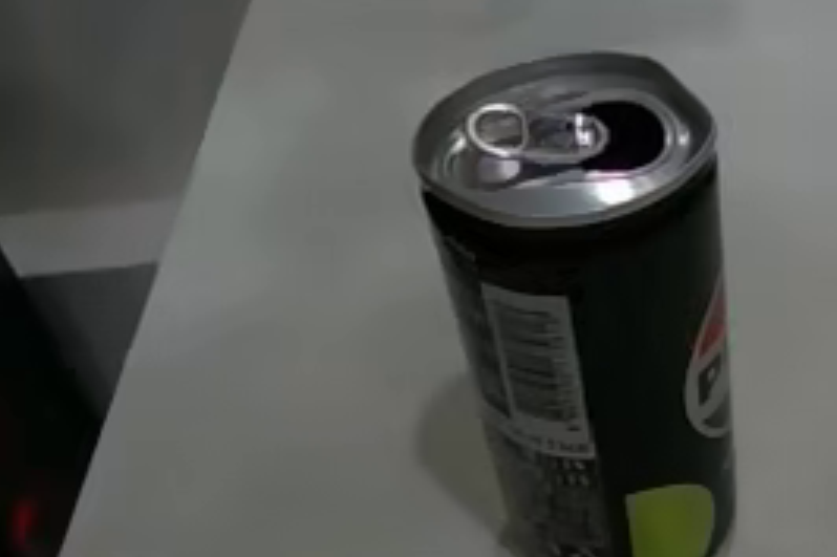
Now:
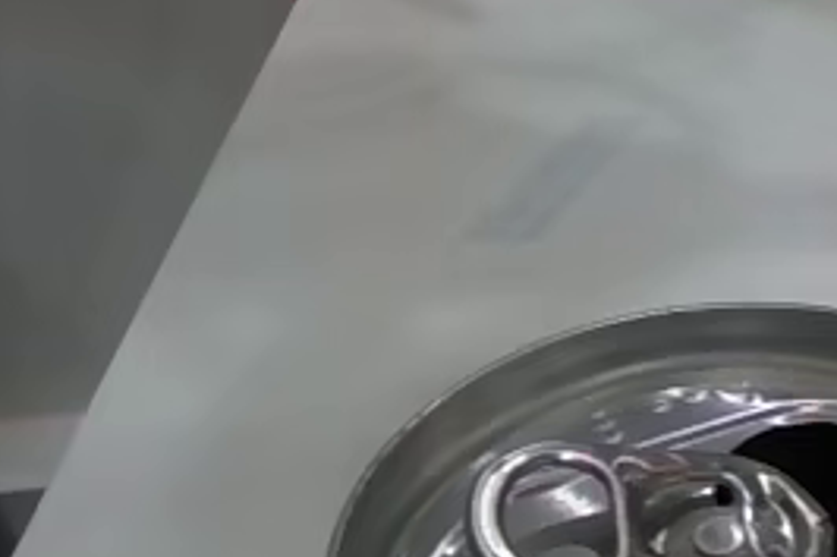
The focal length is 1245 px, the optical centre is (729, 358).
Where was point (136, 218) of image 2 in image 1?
[160, 23]
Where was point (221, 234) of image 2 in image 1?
[273, 34]
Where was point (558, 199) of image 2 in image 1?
[521, 7]
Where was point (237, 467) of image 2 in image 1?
[305, 191]
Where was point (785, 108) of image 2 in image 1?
out of view
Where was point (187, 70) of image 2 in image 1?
out of view
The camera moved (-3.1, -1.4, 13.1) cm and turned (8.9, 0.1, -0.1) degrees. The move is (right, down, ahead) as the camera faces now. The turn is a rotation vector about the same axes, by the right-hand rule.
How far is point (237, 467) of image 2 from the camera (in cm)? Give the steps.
In image 1: (305, 191)
Lens distortion: small
With the camera's turn undone = (305, 191) rotated by (-8.9, -0.1, 0.1) degrees = (306, 385)
Disparity in y = 385 - 467 = -82 px
Pixels from centre = 385 - 358 = 27 px
Depth = (focal length * move down - pixels from centre * move ahead) / disparity = (1245 * (-1.4) - 27 * 13.1) / (-82) = (-1743 - 353.7) / (-82) = -2096.7 / (-82) = 25.6 cm
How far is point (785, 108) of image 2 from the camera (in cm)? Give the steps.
In image 1: out of view, so can't triangulate
Estimated depth ≈ 38.5 cm
